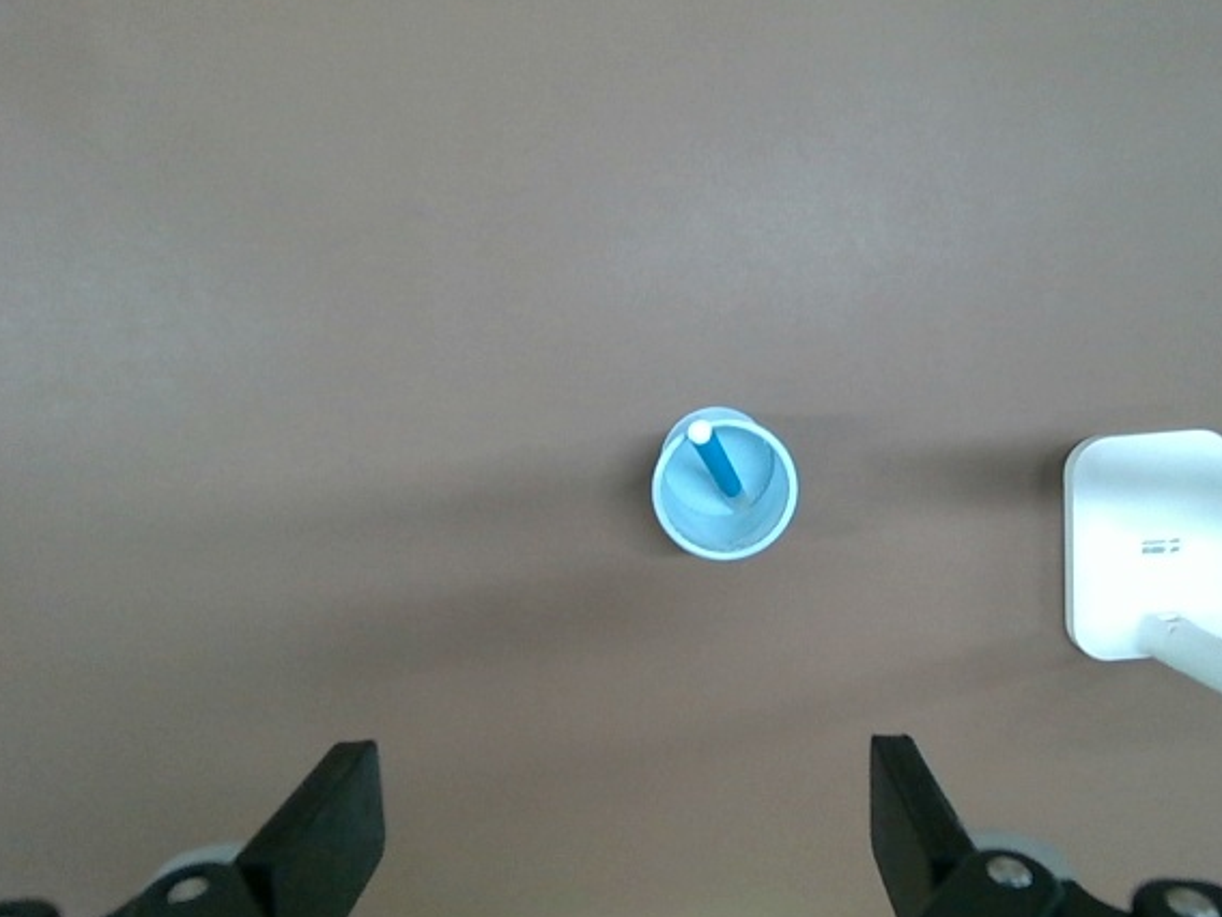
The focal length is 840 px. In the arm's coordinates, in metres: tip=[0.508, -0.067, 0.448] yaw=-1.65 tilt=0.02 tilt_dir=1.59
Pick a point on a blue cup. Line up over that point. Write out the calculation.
Blue cup: at (715, 524)
Spot straight below the gripper: (674, 461)
Gap right in the image ≈ 0.028 m
Gap up in the image ≈ -0.040 m
Image right, in the arm's axes = (cos(yaw), sin(yaw)) = (cos(-1.65), sin(-1.65)) = (-0.079, -0.997)
Image up, in the arm's axes = (-sin(yaw), cos(yaw)) = (0.997, -0.079)
Move = gap right · image right + gap up · image up = 0.028 · (-0.079, -0.997) + (-0.040) · (0.997, -0.079) = (-0.042, -0.025) m
Target = tip + move = (0.508, -0.067) + (-0.042, -0.025) = (0.466, -0.092) m
Length of the move = √((-0.042)² + (-0.025)²) = 0.049 m
Lined up to begin with (within 0.02 m)? 0.049 ≥ 0.02, so no
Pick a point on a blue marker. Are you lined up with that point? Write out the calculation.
Blue marker: at (702, 431)
Spot straight below the gripper: (674, 461)
Gap right in the image ≈ 0.019 m
Gap up in the image ≈ 0.033 m
Image right, in the arm's axes = (cos(yaw), sin(yaw)) = (cos(-1.65), sin(-1.65)) = (-0.079, -0.997)
Image up, in the arm's axes = (-sin(yaw), cos(yaw)) = (0.997, -0.079)
Move = gap right · image right + gap up · image up = 0.019 · (-0.079, -0.997) + 0.033 · (0.997, -0.079) = (0.031, -0.022) m
Target = tip + move = (0.508, -0.067) + (0.031, -0.022) = (0.539, -0.089) m
Length of the move = √(0.031² + (-0.022)²) = 0.038 m
Lined up (within 0.02 m)? 0.038 ≥ 0.02, so no
